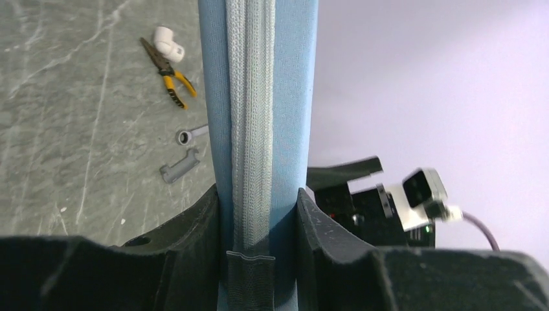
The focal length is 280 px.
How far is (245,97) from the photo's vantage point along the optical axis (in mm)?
101

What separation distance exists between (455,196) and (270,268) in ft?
2.372

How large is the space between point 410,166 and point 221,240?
0.699 metres

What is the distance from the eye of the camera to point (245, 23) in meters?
0.095

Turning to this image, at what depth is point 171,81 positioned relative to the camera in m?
0.577

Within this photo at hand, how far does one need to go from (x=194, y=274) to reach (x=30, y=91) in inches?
17.60

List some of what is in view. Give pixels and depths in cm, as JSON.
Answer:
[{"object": "grey bracket", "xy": [179, 166], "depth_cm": 62.4}, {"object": "wrench", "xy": [188, 135], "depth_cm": 63.9}, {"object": "umbrella", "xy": [259, 97], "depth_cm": 10.0}]

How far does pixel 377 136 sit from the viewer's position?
0.721 m

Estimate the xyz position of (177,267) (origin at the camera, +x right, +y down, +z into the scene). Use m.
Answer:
(-0.022, 0.025, 0.064)

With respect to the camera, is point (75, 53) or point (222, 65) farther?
point (75, 53)

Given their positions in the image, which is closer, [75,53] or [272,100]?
[272,100]

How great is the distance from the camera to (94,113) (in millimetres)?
455

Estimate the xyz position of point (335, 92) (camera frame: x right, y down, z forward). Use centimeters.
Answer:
(16.4, -17.2, 74.0)

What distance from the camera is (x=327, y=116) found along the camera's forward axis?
766 millimetres

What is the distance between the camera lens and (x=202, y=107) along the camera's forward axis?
686 millimetres

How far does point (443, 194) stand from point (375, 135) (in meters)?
0.406

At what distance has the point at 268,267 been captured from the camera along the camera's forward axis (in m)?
0.115

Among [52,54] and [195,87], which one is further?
[195,87]
